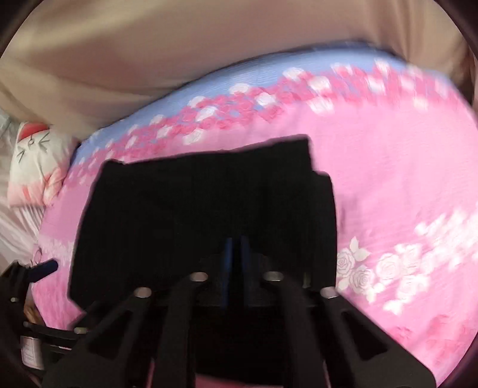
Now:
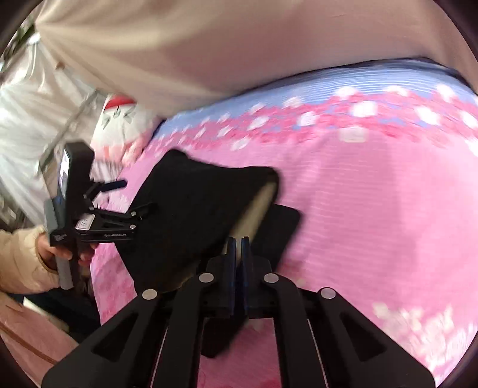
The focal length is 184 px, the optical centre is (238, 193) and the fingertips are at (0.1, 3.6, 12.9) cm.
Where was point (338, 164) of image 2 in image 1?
[322, 131]
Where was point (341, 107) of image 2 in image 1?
[294, 84]
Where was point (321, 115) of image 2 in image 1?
[278, 93]
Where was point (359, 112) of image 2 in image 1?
[315, 86]
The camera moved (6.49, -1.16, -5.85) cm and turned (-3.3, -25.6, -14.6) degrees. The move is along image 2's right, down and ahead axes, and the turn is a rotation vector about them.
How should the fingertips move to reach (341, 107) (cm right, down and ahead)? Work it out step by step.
In image 1: (294, 84)
Lens distortion: significant, but it mostly cancels in the depth
Without the rotation = (294, 84) rotated by (3.3, 25.6, 14.6) degrees = (455, 64)
Disparity in x = 455 - 341 = 114 px
Pixels from centre = 455 - 238 = 217 px
Depth = (focal length * move right - pixels from centre * move ahead) / disparity = (184 * 6.49 - 217 * (-5.85)) / 114 = (1194.16 - (-1269.45)) / 114 = 2463.61 / 114 = 21.6 cm
Right of the camera ≈ 15.1 cm
Down from the camera ≈ -12.6 cm
From the fingertips = (right, down, depth) - fingertips = (15.1, -12.6, 21.6) - (0.1, 3.6, 12.9) = (15.0, -16.2, 8.7) cm
Between the fingers? no
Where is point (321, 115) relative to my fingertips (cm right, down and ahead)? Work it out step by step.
In image 1: (278, 93)
Lens distortion: significant, but it mostly cancels in the depth
Without the rotation = (278, 93) rotated by (3.3, 25.6, 14.6) degrees = (422, 78)
Disparity in x = 422 - 321 = 101 px
Pixels from centre = 422 - 238 = 184 px
Depth = (focal length * move right - pixels from centre * move ahead) / disparity = (184 * 6.49 - 184 * (-5.85)) / 101 = (1194.16 - (-1076.4)) / 101 = 2270.56 / 101 = 22.5 cm
Right of the camera ≈ 11.8 cm
Down from the camera ≈ -11.1 cm
From the fingertips = (right, down, depth) - fingertips = (11.8, -11.1, 22.5) - (0.1, 3.6, 12.9) = (11.7, -14.7, 9.6) cm
Between the fingers? no
